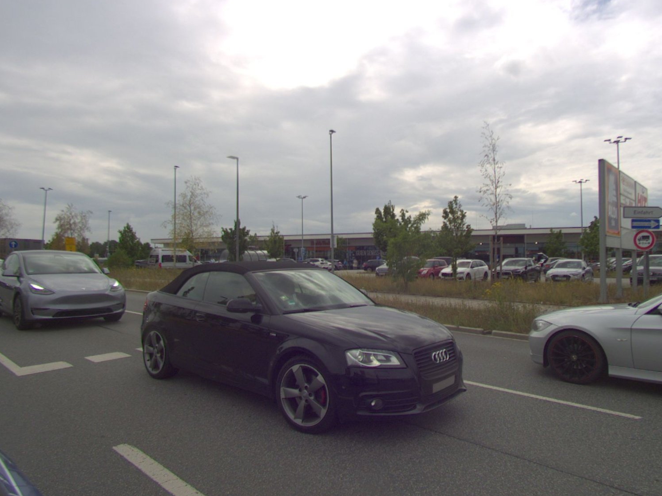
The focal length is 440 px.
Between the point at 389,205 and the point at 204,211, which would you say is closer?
the point at 389,205

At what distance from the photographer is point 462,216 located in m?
24.0

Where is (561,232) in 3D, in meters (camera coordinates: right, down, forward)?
(35.40, -2.26, 65.90)

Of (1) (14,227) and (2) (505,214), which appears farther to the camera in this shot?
(1) (14,227)

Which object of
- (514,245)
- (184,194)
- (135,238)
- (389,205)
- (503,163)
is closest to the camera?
(503,163)

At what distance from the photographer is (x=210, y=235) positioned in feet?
108

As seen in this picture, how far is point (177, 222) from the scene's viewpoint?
31.4 meters

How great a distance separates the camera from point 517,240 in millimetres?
72260

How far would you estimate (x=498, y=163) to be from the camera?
1701 cm

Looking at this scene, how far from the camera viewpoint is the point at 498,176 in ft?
56.0

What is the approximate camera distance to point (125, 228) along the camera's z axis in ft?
157

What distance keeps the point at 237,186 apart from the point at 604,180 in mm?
18839

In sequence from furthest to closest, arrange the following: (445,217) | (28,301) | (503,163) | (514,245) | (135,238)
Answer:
1. (514,245)
2. (135,238)
3. (445,217)
4. (503,163)
5. (28,301)

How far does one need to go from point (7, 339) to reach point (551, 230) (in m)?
69.4

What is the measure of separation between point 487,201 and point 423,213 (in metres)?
2.62

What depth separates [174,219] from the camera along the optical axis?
1238 inches

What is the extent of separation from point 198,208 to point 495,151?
2216cm

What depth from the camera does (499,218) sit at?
17155mm

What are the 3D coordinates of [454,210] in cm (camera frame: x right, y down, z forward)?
(696, -206, 2445)

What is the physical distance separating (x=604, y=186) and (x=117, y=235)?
150 ft

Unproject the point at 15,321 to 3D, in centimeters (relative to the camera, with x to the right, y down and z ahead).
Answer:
(-642, 147, 942)

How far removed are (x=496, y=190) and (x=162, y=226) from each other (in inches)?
923

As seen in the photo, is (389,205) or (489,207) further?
(389,205)
